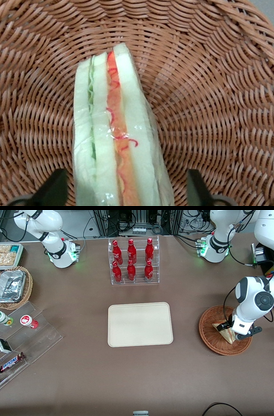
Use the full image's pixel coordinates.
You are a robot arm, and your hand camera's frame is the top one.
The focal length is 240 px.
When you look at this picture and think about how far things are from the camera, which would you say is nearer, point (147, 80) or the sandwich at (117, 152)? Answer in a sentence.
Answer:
Comparing how far point (147, 80) and the sandwich at (117, 152) are from the camera, the nearer is the sandwich at (117, 152).
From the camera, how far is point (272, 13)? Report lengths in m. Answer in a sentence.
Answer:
Point (272, 13) lies at roughly 0.212 m from the camera.
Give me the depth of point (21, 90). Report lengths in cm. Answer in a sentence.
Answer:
Measured from the camera, point (21, 90) is 22.8 cm away.
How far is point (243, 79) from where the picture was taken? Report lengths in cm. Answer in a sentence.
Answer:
Point (243, 79) appears at a camera distance of 19.6 cm.
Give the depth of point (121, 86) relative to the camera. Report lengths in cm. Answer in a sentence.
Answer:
Along the camera's viewing axis, point (121, 86) is 16.7 cm out.
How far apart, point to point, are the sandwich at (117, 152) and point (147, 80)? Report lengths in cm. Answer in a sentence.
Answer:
The segment joining the sandwich at (117, 152) and point (147, 80) has a length of 9.1 cm.
